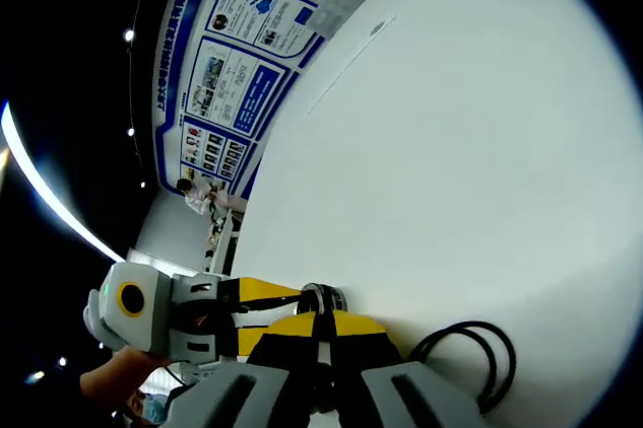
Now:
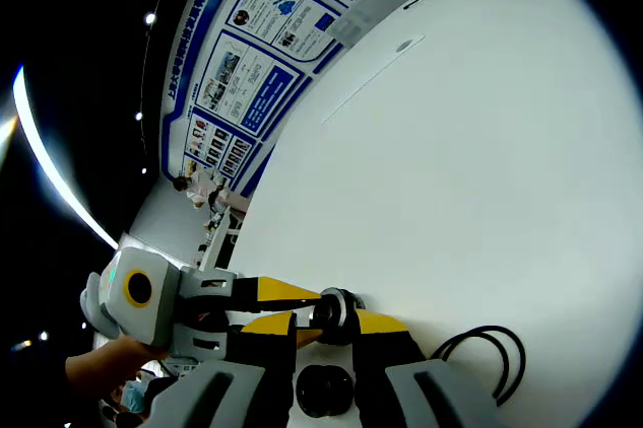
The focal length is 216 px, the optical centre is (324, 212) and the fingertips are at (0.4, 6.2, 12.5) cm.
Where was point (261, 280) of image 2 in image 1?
[242, 281]
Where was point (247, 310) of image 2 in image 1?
[234, 312]
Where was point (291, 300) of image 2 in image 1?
[271, 299]
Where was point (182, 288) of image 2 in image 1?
[174, 295]
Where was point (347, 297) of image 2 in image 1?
[326, 292]
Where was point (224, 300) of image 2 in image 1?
[213, 303]
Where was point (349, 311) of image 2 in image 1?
[326, 307]
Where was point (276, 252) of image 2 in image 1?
[270, 251]
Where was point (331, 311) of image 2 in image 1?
[310, 307]
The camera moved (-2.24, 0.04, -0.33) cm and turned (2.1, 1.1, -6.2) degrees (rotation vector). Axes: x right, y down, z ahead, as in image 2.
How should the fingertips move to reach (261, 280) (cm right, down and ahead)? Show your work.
In image 1: (242, 281)
Lens distortion: too large to triangulate
Depth by eye ~ 15.0 cm
Right of the camera ~ -4.7 cm
Down from the camera ~ 5.1 cm
From the fingertips = (right, down, depth) - fingertips = (-4.7, 5.1, 15.0) - (0.4, 6.2, 12.5) = (-5.1, -1.1, 2.5) cm
Between the fingers? no
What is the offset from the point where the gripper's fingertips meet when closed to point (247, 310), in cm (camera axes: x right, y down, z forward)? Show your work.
In image 1: (234, 312)
Lens distortion: too large to triangulate
Depth by eye ~ 14.6 cm
Right of the camera ~ -5.9 cm
Down from the camera ~ 7.6 cm
From the fingertips = (right, down, depth) - fingertips = (-5.9, 7.6, 14.6) - (0.4, 6.2, 12.5) = (-6.3, 1.4, 2.1) cm
Between the fingers? no
